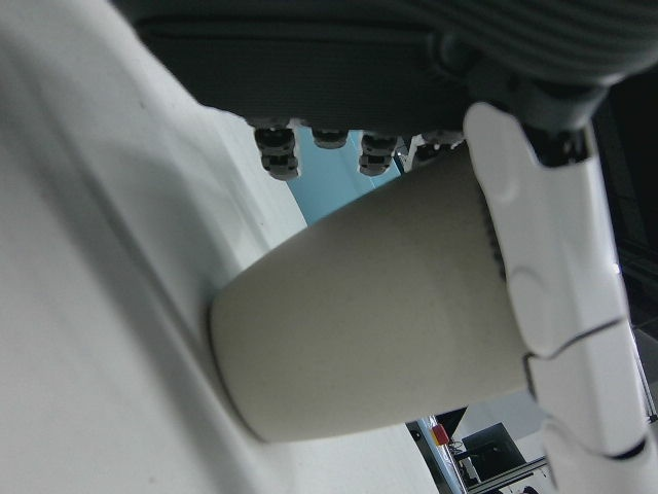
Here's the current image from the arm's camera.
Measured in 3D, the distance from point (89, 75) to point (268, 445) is one hundred twenty-eight millimetres.
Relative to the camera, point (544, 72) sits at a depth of sixty-four millimetres.
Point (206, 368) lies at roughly one hundred thirty-four millimetres from the camera.
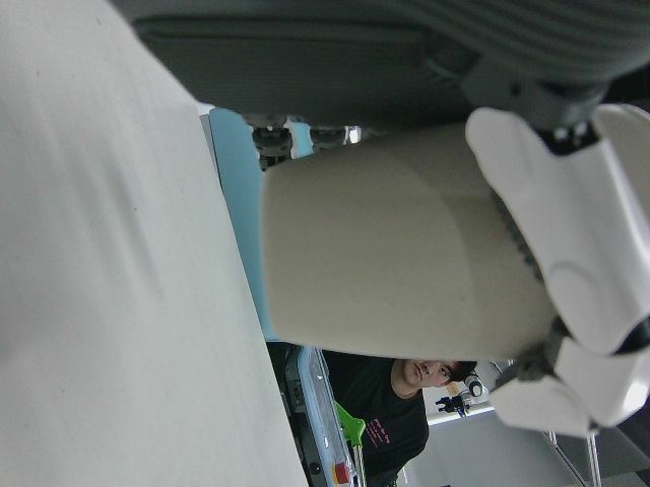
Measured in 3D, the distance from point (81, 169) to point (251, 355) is two hundred seventy-six millimetres.
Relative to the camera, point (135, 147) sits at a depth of three hundred seventeen millimetres.
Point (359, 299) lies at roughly one hundred eight millimetres from the camera.
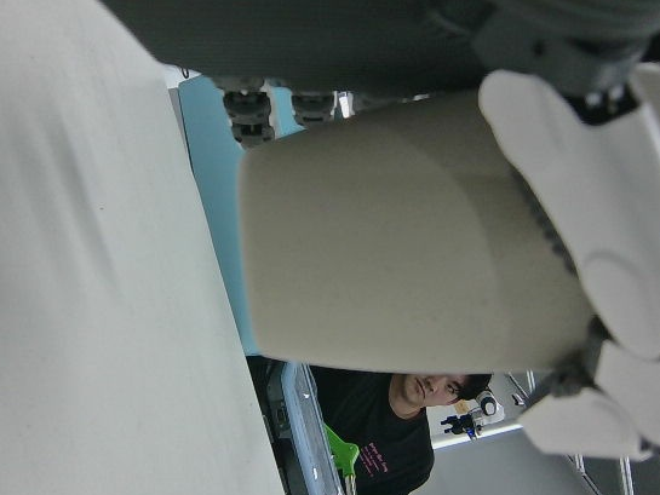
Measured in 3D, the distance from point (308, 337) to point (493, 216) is forty-six millimetres.
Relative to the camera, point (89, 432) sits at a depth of two hundred thirty-seven millimetres.
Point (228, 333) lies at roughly five hundred two millimetres from the camera.
